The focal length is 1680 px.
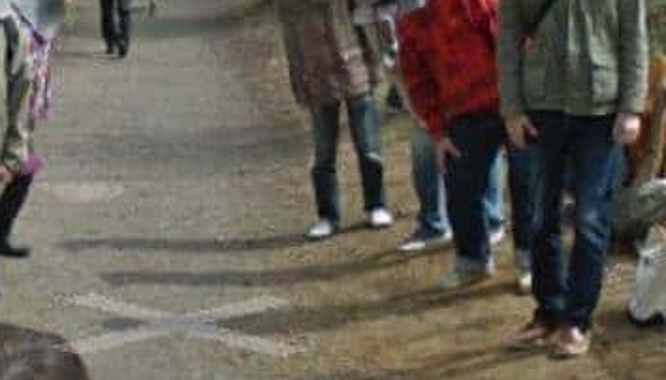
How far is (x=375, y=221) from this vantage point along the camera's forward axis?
28.7 feet

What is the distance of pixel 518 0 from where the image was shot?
616 cm

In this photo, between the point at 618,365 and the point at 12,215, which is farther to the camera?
the point at 12,215

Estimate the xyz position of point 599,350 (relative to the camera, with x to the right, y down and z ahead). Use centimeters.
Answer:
(102, 62, 647)

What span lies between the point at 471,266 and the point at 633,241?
86 cm

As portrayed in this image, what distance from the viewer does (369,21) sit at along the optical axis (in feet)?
27.4

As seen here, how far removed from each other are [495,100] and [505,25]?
2.64ft

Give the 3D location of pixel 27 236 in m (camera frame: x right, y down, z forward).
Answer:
(-1.62, 0.24, 8.88)

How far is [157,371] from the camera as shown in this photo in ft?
20.7

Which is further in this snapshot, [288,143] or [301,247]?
[288,143]

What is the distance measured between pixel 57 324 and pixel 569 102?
2499mm

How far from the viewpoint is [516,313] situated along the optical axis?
7083 millimetres

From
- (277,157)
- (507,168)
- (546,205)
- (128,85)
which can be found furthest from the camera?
(128,85)

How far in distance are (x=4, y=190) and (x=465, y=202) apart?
2127 mm

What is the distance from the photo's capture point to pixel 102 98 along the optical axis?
14.6 meters

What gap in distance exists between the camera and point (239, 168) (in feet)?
36.6

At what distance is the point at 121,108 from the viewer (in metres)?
14.1

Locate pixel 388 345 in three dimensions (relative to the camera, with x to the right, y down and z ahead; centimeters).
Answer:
(22, 63, 680)

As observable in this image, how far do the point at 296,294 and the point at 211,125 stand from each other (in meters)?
5.70

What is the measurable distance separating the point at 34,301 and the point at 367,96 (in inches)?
78.4

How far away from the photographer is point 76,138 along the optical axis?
12.4 meters

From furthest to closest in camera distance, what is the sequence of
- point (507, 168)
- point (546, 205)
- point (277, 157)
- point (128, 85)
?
point (128, 85) > point (277, 157) > point (507, 168) > point (546, 205)
